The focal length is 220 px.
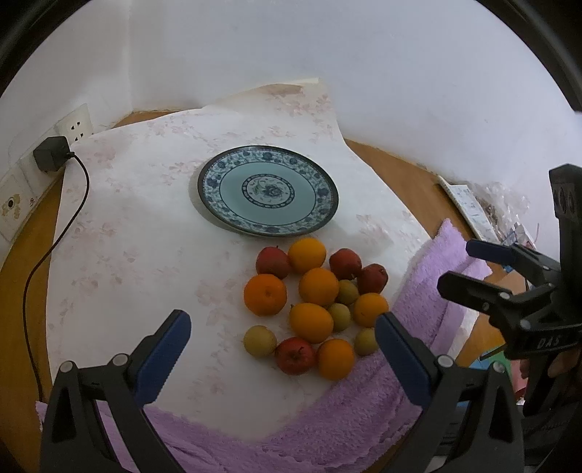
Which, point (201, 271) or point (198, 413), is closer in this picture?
point (198, 413)

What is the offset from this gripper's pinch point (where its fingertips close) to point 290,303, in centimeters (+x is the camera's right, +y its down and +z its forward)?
(0.9, 1.7, 7.4)

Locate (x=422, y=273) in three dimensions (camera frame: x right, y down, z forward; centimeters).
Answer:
(18.5, 3.4, 25.0)

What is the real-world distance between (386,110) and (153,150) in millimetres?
461

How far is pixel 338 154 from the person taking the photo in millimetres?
393

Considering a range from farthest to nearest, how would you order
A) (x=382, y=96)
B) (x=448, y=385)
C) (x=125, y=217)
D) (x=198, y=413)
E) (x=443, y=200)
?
(x=443, y=200), (x=382, y=96), (x=125, y=217), (x=198, y=413), (x=448, y=385)

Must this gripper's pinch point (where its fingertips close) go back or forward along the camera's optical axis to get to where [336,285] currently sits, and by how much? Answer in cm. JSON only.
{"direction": "forward", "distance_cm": 6.0}

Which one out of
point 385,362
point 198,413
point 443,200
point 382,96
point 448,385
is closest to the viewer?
point 448,385

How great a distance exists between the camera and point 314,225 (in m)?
0.250

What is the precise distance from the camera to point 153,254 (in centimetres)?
20.4

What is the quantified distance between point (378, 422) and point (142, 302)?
234mm

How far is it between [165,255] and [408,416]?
280 millimetres

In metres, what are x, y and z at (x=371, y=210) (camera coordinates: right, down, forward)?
(0.135, -0.057, 0.313)

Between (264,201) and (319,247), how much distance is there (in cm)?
10.0

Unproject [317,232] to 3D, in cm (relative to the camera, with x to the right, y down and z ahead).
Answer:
(4.2, -1.8, 26.4)

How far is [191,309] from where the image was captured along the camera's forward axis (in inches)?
7.16

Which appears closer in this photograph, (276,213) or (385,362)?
(385,362)

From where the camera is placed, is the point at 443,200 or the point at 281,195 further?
the point at 443,200

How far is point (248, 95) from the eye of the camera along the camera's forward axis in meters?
0.378

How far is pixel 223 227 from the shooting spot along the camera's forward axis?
241 millimetres

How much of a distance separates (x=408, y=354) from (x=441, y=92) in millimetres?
533

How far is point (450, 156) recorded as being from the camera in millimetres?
423

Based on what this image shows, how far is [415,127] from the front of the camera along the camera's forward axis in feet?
1.280

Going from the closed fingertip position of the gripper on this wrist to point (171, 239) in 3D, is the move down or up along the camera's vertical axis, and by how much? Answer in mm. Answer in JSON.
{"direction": "up", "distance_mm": 44}

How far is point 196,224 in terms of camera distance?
236 millimetres

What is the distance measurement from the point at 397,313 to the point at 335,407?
0.120m

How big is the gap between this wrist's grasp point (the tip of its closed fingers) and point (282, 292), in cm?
5.0
